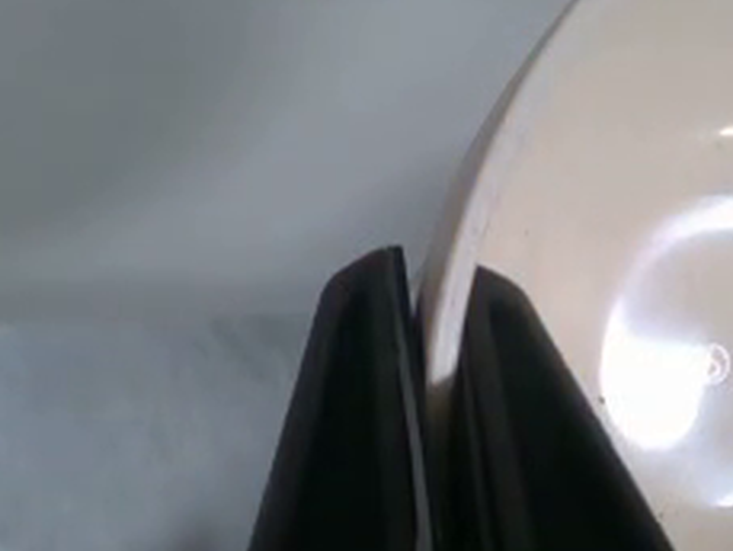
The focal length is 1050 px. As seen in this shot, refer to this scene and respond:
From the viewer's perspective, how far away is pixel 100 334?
718 millimetres

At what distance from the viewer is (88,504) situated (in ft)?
2.312

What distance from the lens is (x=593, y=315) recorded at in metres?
0.172

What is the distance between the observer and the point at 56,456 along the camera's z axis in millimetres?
703

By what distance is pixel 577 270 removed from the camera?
16.7 cm

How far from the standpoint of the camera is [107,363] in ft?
2.365

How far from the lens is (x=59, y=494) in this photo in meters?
0.700

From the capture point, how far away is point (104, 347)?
0.719 m

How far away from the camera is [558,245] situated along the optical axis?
16.2 cm
